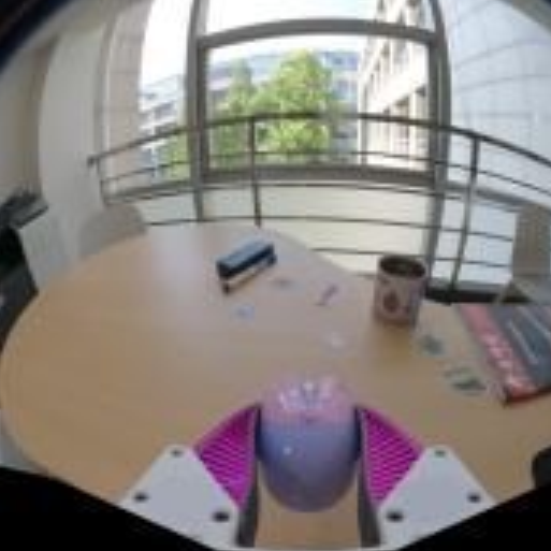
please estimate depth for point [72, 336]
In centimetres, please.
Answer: 40.8 centimeters
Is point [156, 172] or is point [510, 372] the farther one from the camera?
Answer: point [156, 172]
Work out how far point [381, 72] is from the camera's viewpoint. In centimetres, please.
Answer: 123.1 centimeters
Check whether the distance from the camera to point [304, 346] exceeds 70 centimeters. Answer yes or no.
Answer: no
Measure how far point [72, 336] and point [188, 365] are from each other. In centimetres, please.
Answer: 27.5 centimeters
